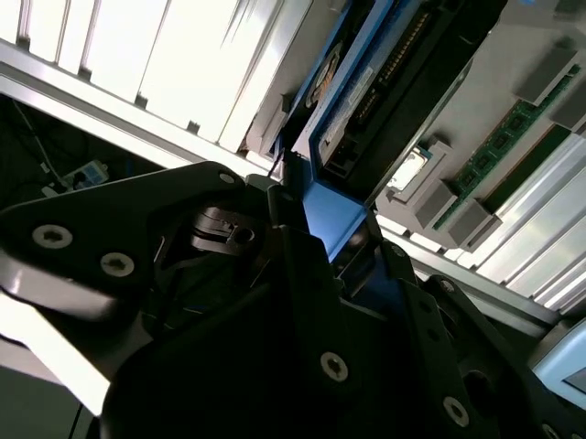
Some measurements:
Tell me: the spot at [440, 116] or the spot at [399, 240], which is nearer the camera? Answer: The spot at [440, 116]
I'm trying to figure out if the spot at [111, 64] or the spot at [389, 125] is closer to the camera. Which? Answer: The spot at [389, 125]
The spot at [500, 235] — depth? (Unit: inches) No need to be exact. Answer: Approximately 12 inches
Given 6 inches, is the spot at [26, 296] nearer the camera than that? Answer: Yes
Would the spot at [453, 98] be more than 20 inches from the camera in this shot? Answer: No
